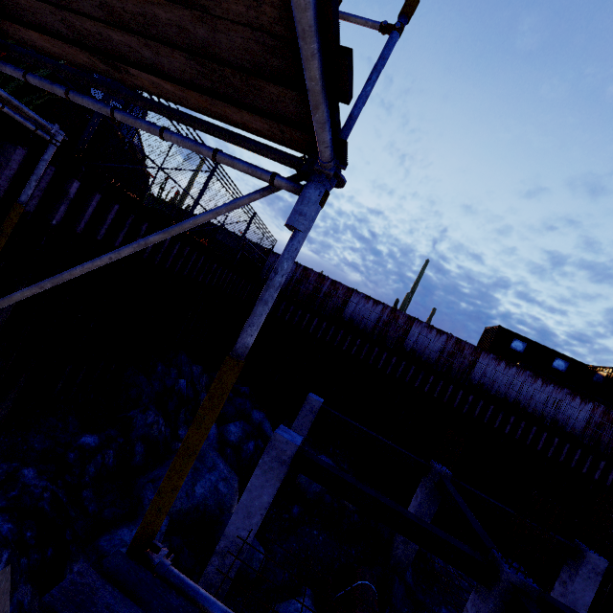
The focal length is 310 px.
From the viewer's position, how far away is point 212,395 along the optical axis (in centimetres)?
142

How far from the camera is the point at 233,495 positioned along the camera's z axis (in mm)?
10172

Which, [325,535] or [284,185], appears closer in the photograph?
[284,185]

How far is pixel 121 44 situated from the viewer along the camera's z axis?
135 centimetres

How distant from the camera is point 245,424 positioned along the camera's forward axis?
1343 centimetres

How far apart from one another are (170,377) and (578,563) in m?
14.8

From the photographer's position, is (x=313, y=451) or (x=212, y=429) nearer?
(x=212, y=429)

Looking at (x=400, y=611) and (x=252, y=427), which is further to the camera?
(x=252, y=427)

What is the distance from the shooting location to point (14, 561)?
5.10 m

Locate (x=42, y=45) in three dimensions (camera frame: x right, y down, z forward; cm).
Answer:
(-147, -145, 171)

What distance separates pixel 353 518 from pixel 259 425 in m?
5.27

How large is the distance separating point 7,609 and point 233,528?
360 centimetres

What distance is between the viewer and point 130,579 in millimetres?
1255

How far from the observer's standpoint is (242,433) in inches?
508

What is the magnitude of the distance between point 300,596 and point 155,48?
12038 mm

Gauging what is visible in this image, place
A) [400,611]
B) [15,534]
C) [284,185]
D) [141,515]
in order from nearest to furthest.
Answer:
[284,185] < [15,534] < [141,515] < [400,611]

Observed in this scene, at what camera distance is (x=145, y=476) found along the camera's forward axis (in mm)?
8578

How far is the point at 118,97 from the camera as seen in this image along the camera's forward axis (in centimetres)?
176

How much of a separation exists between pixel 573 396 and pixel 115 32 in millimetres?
22188

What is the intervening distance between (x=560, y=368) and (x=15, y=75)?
27767 mm

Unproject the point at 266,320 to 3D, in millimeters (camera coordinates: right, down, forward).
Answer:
(-2199, 768, 16953)

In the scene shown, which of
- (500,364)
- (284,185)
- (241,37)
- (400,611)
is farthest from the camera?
(500,364)

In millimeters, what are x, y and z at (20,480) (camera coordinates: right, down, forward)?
(-5644, 3432, 6051)
